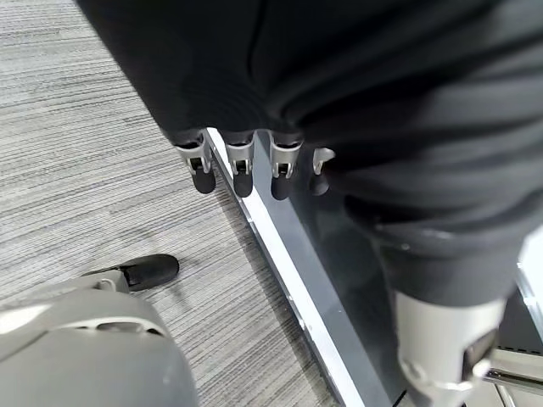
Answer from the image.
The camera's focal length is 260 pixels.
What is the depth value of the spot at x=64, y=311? It's roughly 16 cm from the lens.
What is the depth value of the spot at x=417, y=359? It's roughly 8 cm from the lens.
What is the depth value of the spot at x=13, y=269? It's roughly 45 cm from the lens.
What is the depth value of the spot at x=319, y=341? It's roughly 53 cm from the lens.
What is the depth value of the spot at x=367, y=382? It's roughly 56 cm from the lens.
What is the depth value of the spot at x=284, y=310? It's roughly 67 cm from the lens.
